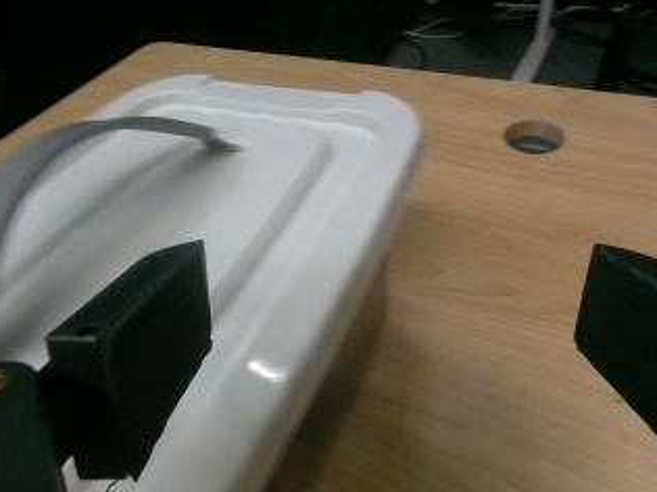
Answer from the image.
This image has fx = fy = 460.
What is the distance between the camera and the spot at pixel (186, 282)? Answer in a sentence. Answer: From the viewpoint of this photo, the spot at pixel (186, 282) is 0.083 meters away.
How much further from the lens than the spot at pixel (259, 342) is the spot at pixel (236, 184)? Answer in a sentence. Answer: Along the depth axis, the spot at pixel (236, 184) lies beyond the spot at pixel (259, 342) by 0.053 meters.
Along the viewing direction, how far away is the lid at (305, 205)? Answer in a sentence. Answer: The distance from the camera to the lid at (305, 205) is 0.173 meters.
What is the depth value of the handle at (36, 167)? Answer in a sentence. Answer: The handle at (36, 167) sits 0.141 meters from the camera.
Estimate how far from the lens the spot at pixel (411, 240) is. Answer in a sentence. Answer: Measured from the camera, the spot at pixel (411, 240) is 0.324 meters away.
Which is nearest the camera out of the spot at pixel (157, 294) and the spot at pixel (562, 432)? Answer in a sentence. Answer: Of the spot at pixel (157, 294) and the spot at pixel (562, 432), the camera is closer to the spot at pixel (157, 294).
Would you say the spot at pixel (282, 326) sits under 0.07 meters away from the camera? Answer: no
